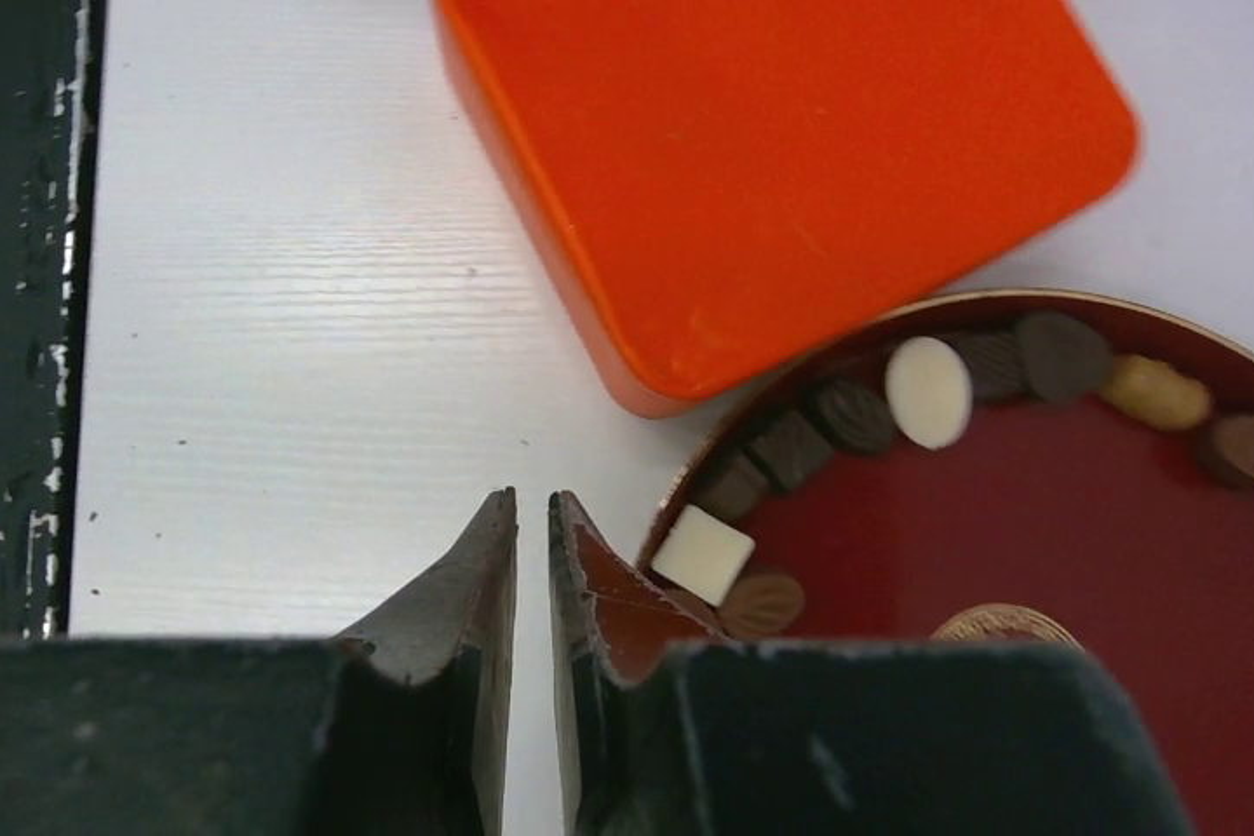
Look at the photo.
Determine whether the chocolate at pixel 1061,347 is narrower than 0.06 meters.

yes

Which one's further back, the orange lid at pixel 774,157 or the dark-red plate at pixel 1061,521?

That would be the dark-red plate.

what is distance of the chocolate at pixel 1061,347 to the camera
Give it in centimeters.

Around 27.6 centimeters.

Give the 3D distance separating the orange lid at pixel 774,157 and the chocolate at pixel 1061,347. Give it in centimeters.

I get 13.6 centimeters.

